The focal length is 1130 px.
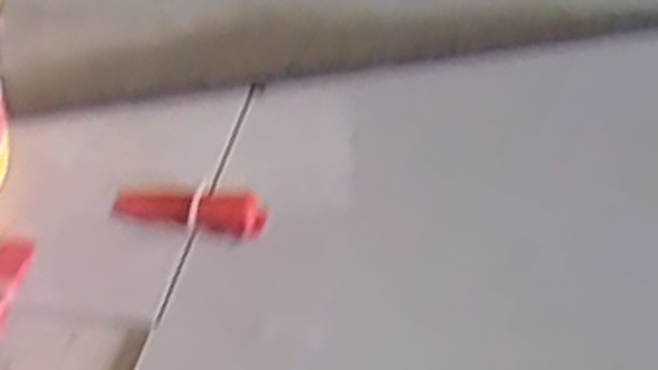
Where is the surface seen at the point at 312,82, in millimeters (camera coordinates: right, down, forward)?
(-11, -71, 771)

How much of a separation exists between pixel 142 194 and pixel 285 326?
0.115m

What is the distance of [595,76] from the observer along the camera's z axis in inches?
30.79

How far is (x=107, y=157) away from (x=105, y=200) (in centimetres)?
3.6

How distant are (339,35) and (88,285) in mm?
258

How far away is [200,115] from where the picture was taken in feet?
2.336

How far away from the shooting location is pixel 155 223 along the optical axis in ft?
2.096

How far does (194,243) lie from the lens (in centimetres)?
64.2

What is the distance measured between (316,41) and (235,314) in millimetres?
225

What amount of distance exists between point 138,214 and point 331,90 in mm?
189

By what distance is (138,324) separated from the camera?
581 mm

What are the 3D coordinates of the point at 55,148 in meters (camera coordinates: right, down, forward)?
(-0.167, -0.023, 0.689)

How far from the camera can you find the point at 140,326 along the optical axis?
0.580m

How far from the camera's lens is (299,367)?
0.629m

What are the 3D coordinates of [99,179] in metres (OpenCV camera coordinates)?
(-0.137, -0.004, 0.672)

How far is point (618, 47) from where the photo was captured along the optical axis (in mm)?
808

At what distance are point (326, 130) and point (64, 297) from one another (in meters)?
0.221

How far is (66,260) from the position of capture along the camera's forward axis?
0.622 meters
